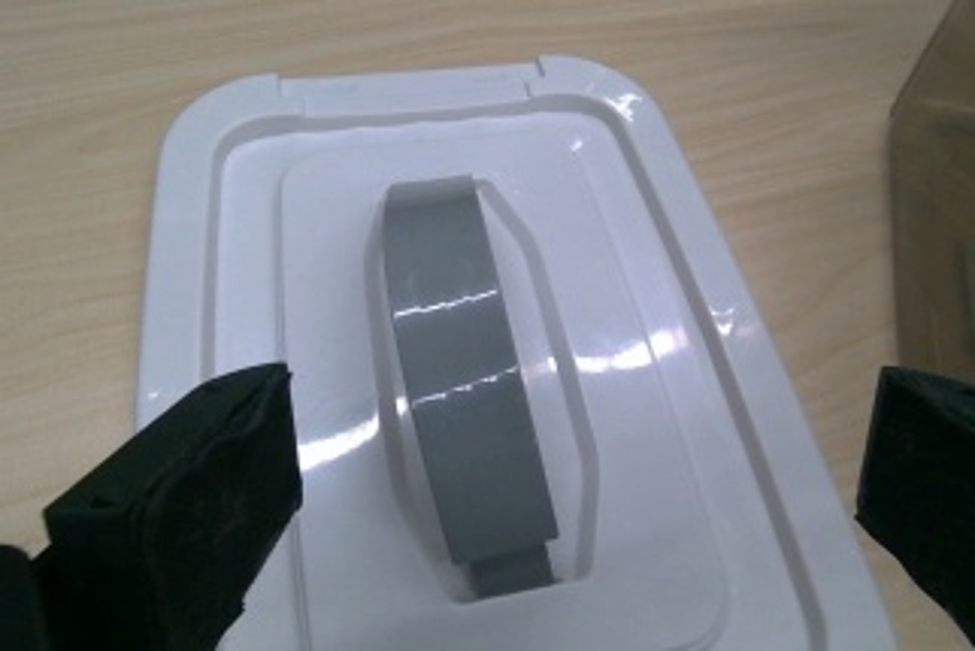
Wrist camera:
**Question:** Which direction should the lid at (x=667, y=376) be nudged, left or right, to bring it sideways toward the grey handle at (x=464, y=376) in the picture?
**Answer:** left

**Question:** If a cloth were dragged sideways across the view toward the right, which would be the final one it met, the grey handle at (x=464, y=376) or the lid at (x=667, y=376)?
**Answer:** the lid

